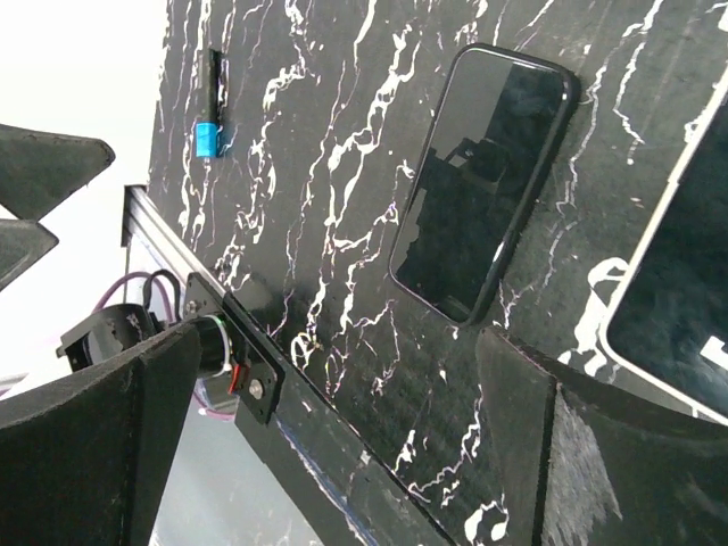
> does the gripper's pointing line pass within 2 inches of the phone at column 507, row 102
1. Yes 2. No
2
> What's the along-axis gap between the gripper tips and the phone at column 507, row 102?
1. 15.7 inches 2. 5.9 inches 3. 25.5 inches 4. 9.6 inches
2
